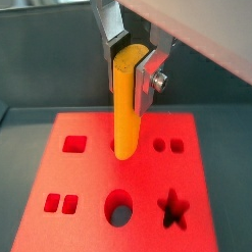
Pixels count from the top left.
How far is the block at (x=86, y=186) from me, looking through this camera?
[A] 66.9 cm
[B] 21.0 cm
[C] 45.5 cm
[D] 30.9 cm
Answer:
B
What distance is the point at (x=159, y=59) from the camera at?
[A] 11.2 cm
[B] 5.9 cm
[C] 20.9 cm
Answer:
A
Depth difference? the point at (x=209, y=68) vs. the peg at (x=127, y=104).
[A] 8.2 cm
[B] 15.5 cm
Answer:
B
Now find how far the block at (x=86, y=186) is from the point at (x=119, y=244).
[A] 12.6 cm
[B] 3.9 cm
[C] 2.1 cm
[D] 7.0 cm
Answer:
D
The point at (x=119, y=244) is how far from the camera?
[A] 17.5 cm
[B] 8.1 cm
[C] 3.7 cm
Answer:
A
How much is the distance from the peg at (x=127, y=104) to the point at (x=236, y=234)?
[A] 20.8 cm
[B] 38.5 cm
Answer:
A
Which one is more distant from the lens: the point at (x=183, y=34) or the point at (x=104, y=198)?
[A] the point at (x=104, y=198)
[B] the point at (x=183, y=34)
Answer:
A
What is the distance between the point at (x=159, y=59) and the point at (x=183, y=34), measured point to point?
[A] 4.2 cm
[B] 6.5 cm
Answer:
A
